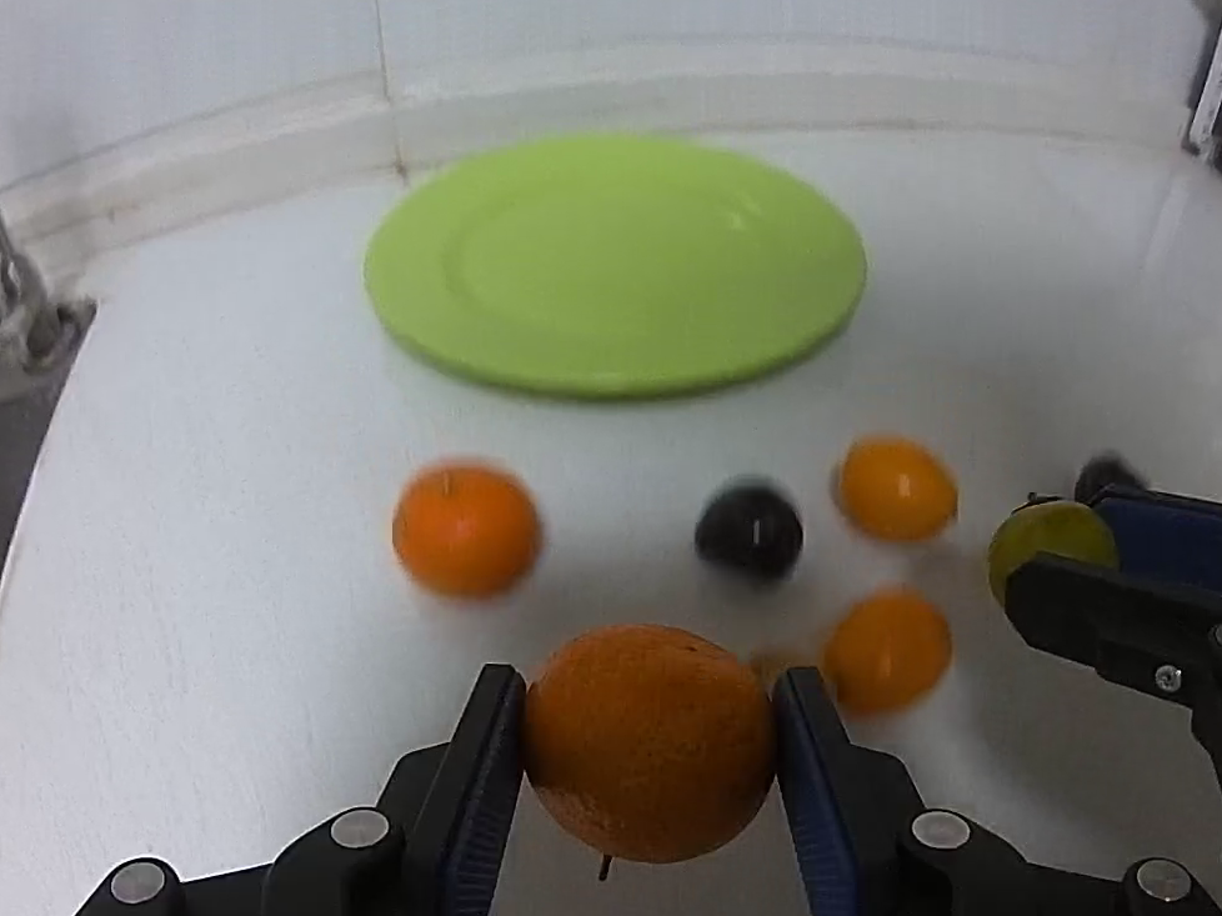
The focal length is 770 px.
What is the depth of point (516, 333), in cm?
28.7
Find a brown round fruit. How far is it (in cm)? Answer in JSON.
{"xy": [646, 722], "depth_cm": 9.9}
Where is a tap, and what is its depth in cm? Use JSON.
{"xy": [35, 333], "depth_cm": 30.8}
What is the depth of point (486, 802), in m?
0.086
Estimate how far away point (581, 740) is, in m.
0.100
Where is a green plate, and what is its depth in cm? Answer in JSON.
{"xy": [611, 265], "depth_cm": 32.9}
